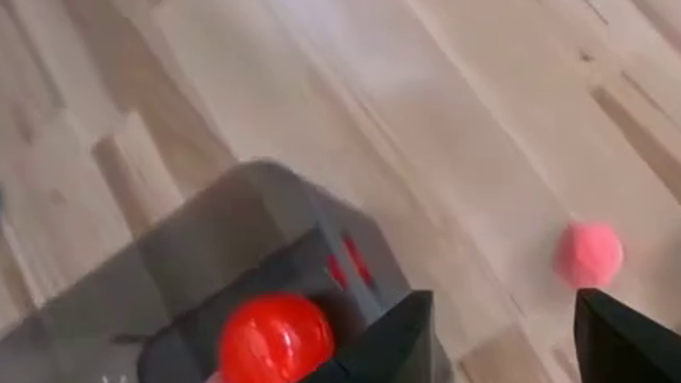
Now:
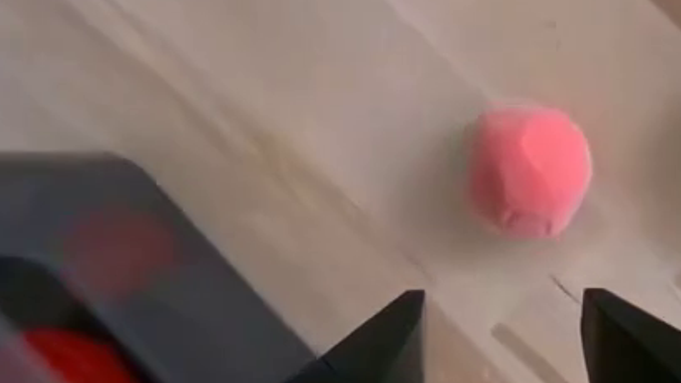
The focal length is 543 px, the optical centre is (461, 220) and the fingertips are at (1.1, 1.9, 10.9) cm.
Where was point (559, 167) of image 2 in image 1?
[603, 252]
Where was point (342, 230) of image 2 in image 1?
[478, 277]
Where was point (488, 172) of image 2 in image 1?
[567, 253]
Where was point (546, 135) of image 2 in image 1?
[599, 235]
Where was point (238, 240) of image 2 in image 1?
[418, 274]
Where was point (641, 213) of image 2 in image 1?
[648, 291]
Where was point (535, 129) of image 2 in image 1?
[594, 230]
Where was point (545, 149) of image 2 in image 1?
[597, 241]
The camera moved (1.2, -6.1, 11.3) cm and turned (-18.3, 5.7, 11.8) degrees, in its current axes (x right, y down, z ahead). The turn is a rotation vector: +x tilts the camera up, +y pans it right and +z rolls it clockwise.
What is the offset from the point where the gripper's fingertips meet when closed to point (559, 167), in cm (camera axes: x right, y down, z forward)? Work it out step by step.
Match in image 1: (603, 252)
Lens distortion: small
With the camera's turn undone = (603, 252) rotated by (18.3, -5.7, -11.8) degrees = (536, 52)
Parallax in y = 52 - 167 = -115 px
Pixels from centre = 52 - 220 = -168 px
Depth = (focal length × move down - pixels from centre × move ahead) / parallax = (543 × (-6.1) - (-168) × 11.3) / (-115) = (-3312.3 - (-1898.4)) / (-115) = -1413.9 / (-115) = 12.3 cm
Right of the camera = (x - centre x) × depth / focal length = (559 - 461) × 12.3 / 543 = 2.2 cm
Down from the camera = (y - centre y) × depth / focal length = (167 - 220) × 12.3 / 543 = -1.2 cm
Offset = (right, down, depth) - fingertips = (2.2, -1.2, 12.3) - (1.1, 1.9, 10.9) = (1.1, -3.1, 1.4) cm
Would the fingertips close on that exact spot? no
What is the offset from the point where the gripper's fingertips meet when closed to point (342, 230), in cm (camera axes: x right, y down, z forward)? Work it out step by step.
Match in image 1: (478, 277)
Lens distortion: small
With the camera's turn undone = (478, 277) rotated by (18.3, -5.7, -11.8) degrees = (417, 103)
Parallax in y = 103 - 230 = -127 px
Pixels from centre = 103 - 220 = -117 px
Depth = (focal length × move down - pixels from centre × move ahead) / parallax = (543 × (-6.1) - (-117) × 11.3) / (-127) = (-3312.3 - (-1322.1)) / (-127) = -1990.2 / (-127) = 15.7 cm
Right of the camera = (x - centre x) × depth / focal length = (342 - 461) × 15.7 / 543 = -3.4 cm
Down from the camera = (y - centre y) × depth / focal length = (230 - 220) × 15.7 / 543 = 0.3 cm
Offset = (right, down, depth) - fingertips = (-3.4, 0.3, 15.7) - (1.1, 1.9, 10.9) = (-4.5, -1.6, 4.8) cm
Would the fingertips close on that exact spot? no
